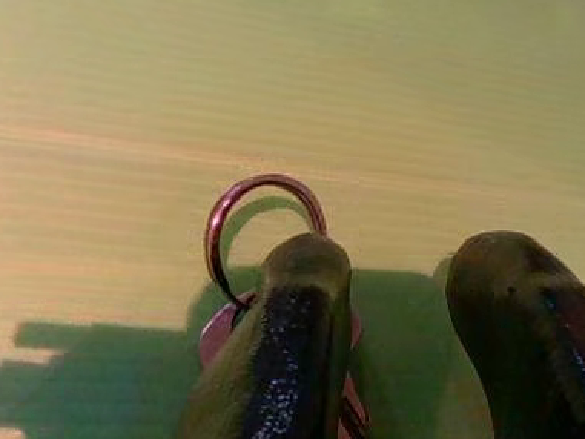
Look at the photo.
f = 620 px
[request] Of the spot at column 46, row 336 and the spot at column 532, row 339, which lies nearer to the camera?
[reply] spot at column 532, row 339
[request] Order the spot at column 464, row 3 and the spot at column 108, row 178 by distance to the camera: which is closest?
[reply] spot at column 108, row 178
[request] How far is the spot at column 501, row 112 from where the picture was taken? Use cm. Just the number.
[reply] 14.7
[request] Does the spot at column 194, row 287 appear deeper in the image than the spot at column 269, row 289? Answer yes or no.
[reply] Yes.
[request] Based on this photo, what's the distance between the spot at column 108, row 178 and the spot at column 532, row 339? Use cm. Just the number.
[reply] 8.4
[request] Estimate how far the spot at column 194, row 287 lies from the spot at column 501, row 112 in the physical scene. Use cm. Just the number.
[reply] 8.5
